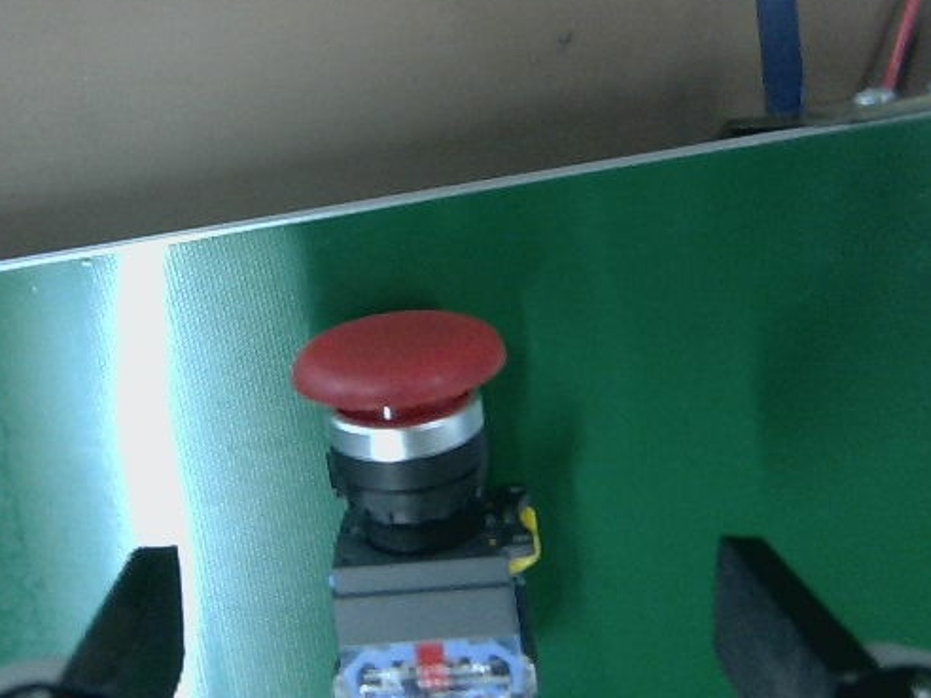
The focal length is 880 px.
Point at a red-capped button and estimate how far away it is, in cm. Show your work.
Location: (405, 366)
Endpoints: (294, 366), (502, 366)
Size in pixels = 502 - 294 = 208 px
True size ≈ 4.0 cm
Distance = focal length × true size / size in pixels = 880 × 4.0 / 208 = 16.9 cm
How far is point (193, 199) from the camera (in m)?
0.255
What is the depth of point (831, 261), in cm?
17.2
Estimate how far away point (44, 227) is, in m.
0.261
